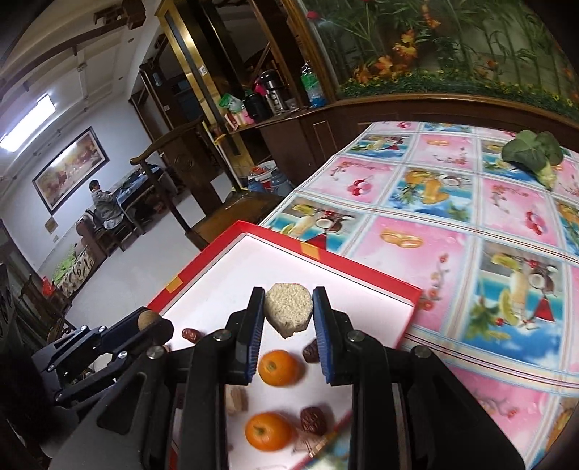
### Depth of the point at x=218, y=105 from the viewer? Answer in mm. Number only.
1746

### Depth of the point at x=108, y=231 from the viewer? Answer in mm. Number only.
2911

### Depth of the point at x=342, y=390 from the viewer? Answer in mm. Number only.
139

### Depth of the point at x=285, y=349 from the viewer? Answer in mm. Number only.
183

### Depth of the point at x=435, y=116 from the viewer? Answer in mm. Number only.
832

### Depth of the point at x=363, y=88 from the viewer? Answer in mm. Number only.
1047

